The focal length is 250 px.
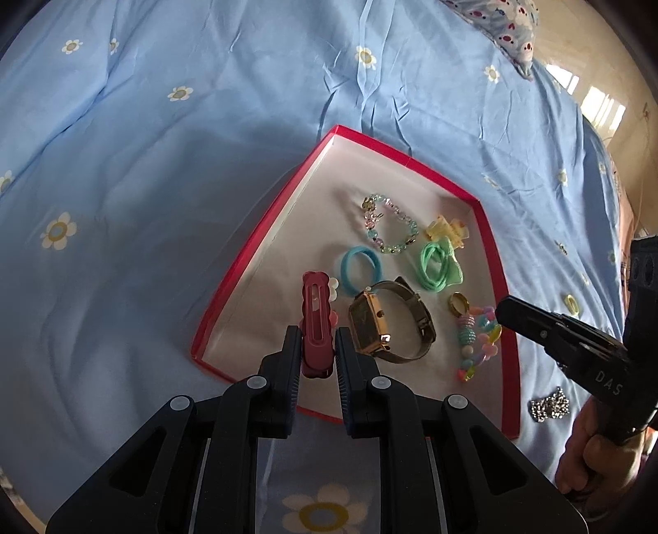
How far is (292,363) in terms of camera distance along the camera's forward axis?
0.295ft

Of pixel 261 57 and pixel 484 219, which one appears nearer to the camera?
pixel 484 219

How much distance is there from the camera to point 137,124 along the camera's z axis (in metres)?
0.258

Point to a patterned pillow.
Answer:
[501, 24]

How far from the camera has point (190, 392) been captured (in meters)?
0.109

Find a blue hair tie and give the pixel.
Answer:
(361,269)

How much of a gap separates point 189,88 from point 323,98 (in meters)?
0.238

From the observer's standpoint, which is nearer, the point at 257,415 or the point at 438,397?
the point at 257,415

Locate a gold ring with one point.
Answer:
(460, 304)

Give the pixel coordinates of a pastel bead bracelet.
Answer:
(477, 343)

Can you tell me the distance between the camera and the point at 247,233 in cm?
17.6

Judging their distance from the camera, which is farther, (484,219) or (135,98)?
(135,98)

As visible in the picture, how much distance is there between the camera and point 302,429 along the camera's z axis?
113mm

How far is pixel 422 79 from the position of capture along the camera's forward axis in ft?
1.158

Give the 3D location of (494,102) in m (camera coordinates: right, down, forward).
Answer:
(0.395, -0.373, 0.364)

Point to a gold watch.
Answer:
(386, 324)

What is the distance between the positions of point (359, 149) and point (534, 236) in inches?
12.69

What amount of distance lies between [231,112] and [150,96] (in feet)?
0.614

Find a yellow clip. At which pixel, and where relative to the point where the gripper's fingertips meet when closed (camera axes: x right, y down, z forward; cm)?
[446, 229], offset (11.9, -7.2, 8.0)

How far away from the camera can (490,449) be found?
0.043 meters

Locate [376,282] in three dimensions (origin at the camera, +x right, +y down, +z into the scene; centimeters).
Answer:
(4.1, 0.9, 17.1)

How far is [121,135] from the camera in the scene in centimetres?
23.8

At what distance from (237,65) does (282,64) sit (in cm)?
8.0
